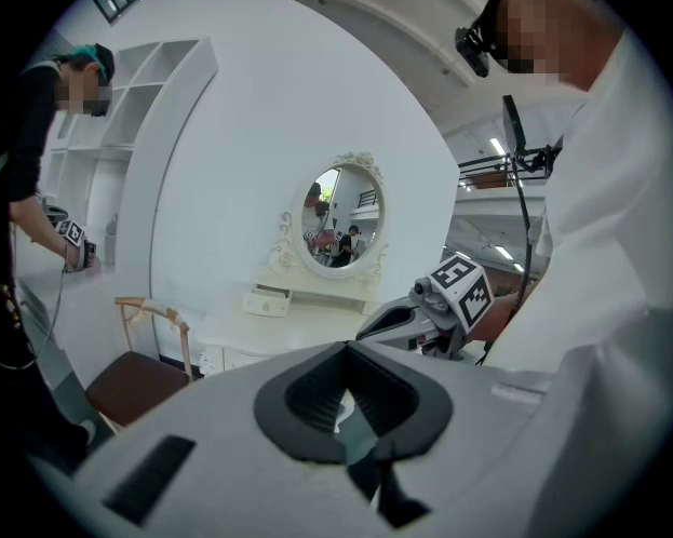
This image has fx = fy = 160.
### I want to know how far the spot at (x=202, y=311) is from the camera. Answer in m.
0.837 metres

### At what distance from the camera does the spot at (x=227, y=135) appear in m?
0.634 metres

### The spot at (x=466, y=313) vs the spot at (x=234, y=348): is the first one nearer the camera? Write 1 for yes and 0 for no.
1

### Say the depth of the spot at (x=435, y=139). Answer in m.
1.047 metres

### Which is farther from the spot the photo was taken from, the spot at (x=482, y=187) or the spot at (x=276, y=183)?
the spot at (x=482, y=187)

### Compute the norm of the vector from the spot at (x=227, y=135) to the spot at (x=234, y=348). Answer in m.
1.021 metres

